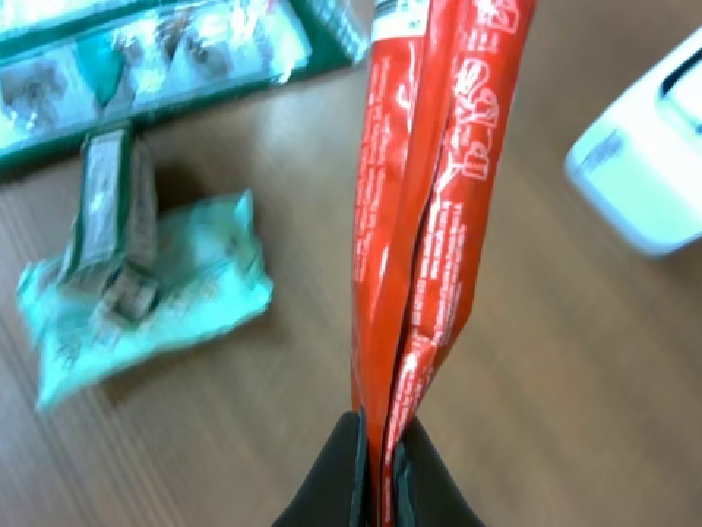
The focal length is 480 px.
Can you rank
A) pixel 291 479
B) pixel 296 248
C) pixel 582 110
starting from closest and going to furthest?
pixel 291 479
pixel 296 248
pixel 582 110

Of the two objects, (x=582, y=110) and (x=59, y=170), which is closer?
(x=59, y=170)

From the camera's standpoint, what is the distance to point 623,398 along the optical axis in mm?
266

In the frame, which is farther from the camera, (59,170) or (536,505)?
(59,170)

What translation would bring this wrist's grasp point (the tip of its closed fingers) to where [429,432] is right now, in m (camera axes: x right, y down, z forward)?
(0.037, 0.058, 0.162)

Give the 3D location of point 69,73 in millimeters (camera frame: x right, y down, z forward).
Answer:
(-167, -113, 290)

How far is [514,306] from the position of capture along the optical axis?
11.03 inches

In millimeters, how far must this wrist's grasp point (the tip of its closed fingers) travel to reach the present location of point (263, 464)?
176

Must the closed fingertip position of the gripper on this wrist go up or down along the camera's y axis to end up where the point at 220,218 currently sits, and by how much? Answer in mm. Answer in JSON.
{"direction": "up", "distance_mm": 60}

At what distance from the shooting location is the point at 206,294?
242 mm

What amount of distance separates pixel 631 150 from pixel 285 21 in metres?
0.231

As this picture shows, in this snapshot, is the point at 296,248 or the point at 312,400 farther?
the point at 296,248

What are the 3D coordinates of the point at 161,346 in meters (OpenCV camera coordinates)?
(-0.091, 0.040, 0.236)

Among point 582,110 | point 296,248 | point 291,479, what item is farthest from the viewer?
point 582,110

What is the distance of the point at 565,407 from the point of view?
263 millimetres

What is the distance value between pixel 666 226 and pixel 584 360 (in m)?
0.095

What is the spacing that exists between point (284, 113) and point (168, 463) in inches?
8.49

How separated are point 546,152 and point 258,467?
26.3cm

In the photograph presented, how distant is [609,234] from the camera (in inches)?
11.71

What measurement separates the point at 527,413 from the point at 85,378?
22.8cm

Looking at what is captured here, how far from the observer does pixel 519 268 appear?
0.944 ft

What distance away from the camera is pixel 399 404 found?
76 mm

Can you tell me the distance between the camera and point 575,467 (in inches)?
9.98

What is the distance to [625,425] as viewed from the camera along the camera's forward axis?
262mm

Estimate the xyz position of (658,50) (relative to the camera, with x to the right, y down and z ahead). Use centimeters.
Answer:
(23.6, -16.3, 34.5)

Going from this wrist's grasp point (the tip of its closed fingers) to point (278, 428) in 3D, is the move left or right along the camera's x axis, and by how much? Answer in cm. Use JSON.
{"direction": "left", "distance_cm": 4.4}

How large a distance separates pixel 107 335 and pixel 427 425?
169 mm
